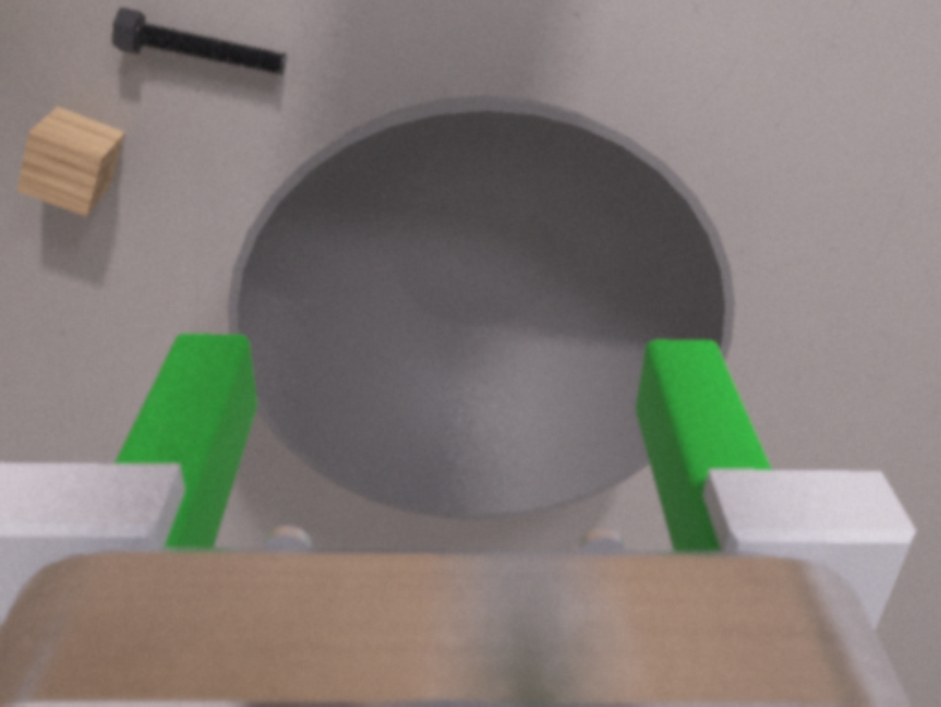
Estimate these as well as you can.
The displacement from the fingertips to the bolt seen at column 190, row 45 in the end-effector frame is three inches left, zero inches up and six inches forward.
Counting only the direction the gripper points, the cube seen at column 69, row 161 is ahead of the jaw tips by six inches.
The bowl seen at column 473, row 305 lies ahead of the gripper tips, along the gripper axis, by six inches.
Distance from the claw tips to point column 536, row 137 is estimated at six inches.
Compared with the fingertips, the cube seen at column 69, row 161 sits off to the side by five inches left.
